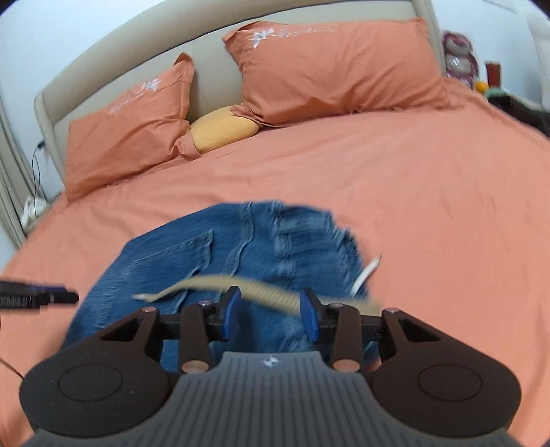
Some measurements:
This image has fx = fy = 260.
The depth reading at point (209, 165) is 0.582 m.
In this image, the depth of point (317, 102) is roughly 0.636 m.
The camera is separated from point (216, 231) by 0.264 m.
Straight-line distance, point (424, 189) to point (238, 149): 0.451 m.
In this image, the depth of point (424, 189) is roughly 0.317 m.
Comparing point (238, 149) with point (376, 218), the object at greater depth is point (238, 149).
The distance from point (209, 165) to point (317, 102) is 0.344 m.
